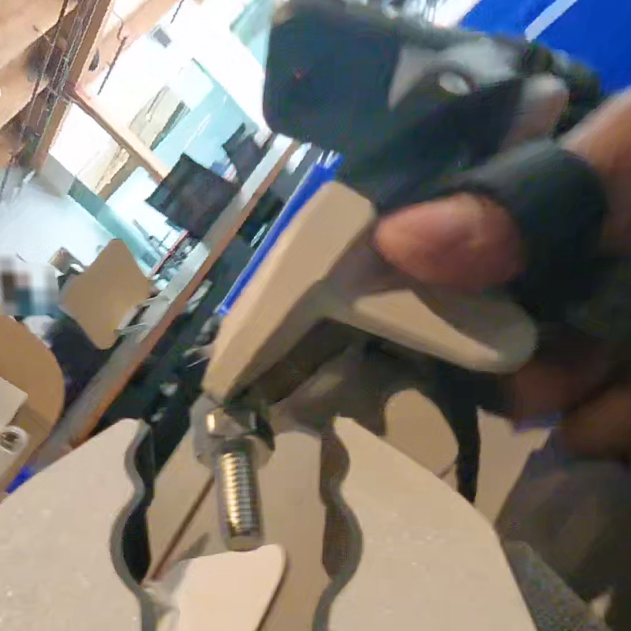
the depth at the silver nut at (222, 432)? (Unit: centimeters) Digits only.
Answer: 13.4
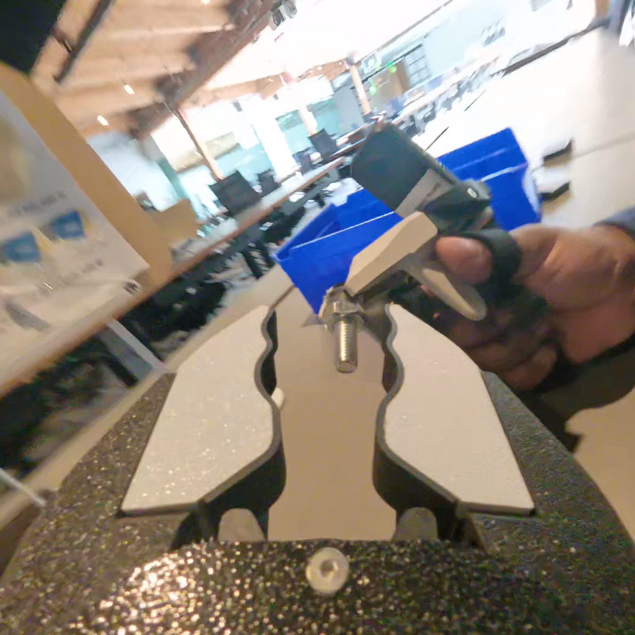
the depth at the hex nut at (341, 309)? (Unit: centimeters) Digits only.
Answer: 14.4
